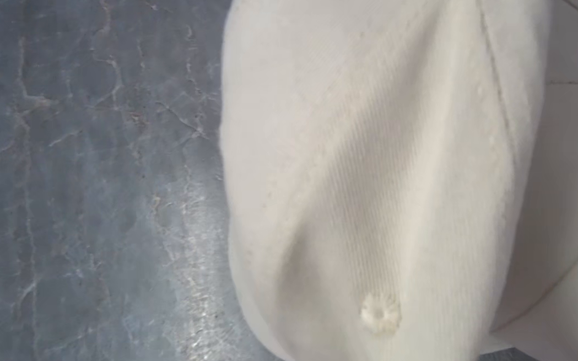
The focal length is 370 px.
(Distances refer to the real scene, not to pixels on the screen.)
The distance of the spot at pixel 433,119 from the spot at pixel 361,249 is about 3.0 centimeters.
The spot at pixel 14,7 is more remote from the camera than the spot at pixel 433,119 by 33.3 centimeters.
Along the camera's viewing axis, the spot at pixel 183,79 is 32.5 centimeters out.
